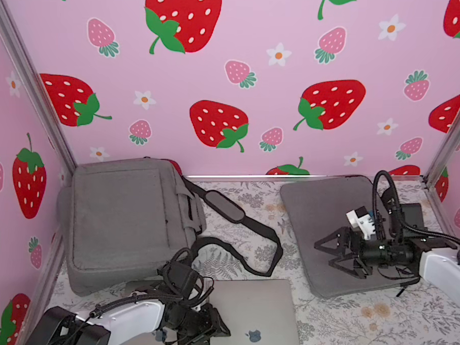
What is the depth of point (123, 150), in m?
1.19
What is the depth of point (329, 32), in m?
0.91
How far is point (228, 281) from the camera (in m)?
1.00
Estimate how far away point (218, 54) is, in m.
0.95
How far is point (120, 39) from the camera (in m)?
0.93
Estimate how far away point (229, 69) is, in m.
0.98
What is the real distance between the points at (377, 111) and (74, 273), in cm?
94.9
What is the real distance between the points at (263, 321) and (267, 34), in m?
0.71
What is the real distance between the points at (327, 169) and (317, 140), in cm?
14.1
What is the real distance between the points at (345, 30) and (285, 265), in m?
0.62
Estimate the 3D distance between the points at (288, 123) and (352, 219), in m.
0.41
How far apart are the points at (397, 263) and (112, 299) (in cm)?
69.5
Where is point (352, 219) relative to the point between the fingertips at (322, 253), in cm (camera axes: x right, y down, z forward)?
6.5, -8.0, -1.1
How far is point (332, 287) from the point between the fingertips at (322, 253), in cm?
14.5
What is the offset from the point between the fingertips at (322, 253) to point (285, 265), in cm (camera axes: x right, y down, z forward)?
-6.5, 5.2, 16.8
